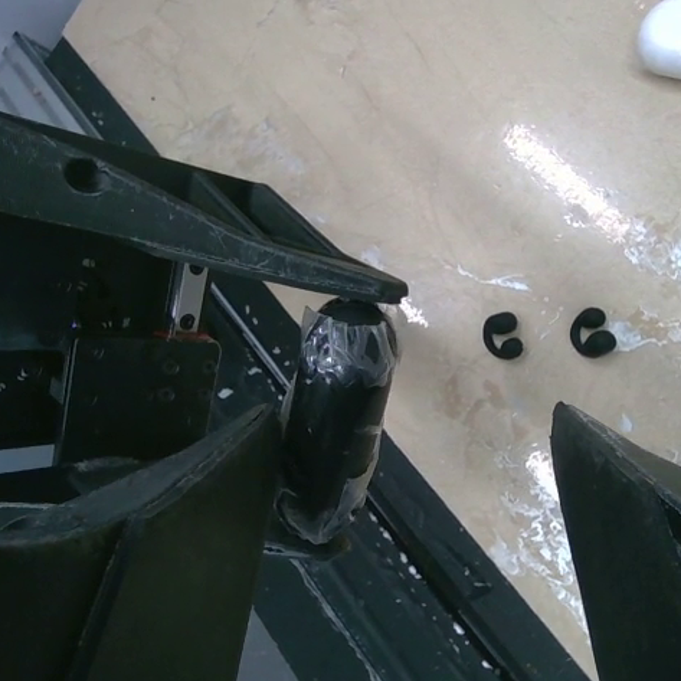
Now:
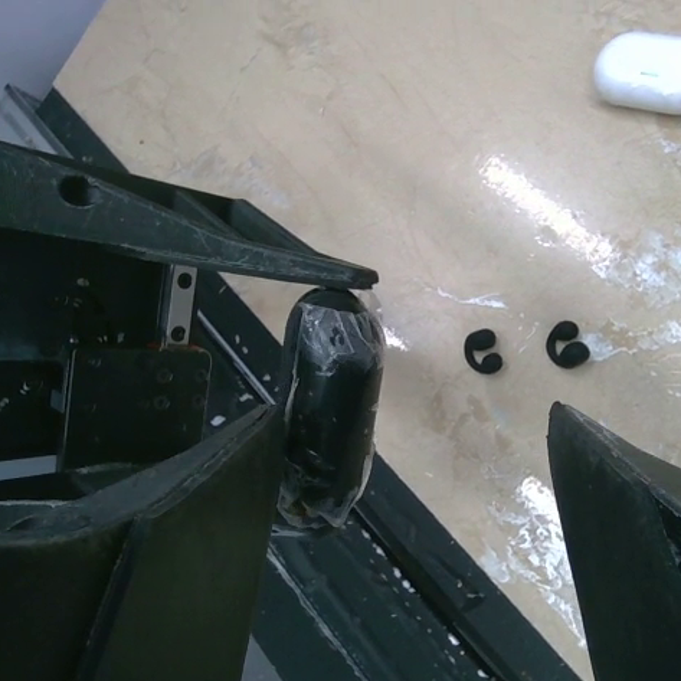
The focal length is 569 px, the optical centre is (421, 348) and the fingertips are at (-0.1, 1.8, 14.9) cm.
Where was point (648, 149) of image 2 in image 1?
out of view
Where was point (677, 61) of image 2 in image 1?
out of view
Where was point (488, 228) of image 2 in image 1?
[514, 204]
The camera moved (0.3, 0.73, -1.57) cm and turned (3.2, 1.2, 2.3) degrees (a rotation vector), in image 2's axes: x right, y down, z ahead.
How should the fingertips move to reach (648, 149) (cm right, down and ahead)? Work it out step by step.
In image 1: out of view, so can't triangulate
Depth by eye ≈ 32.1 cm
Right of the camera ≈ 12.9 cm
Down from the camera ≈ -11.4 cm
From the fingertips = (right, down, depth) − fingertips = (12.9, -11.4, 32.1) − (-0.1, 1.8, 14.9) = (13.0, -13.2, 17.2) cm
If I closed now, would that point be between the fingertips? no
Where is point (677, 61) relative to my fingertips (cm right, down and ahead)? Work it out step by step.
In image 1: out of view, so can't triangulate
Depth by eye ≈ 29.7 cm
Right of the camera ≈ 13.5 cm
Down from the camera ≈ -15.2 cm
From the fingertips = (right, down, depth) − fingertips = (13.5, -15.2, 29.7) − (-0.1, 1.8, 14.9) = (13.6, -17.0, 14.8) cm
If I closed now, would that point be between the fingertips? no
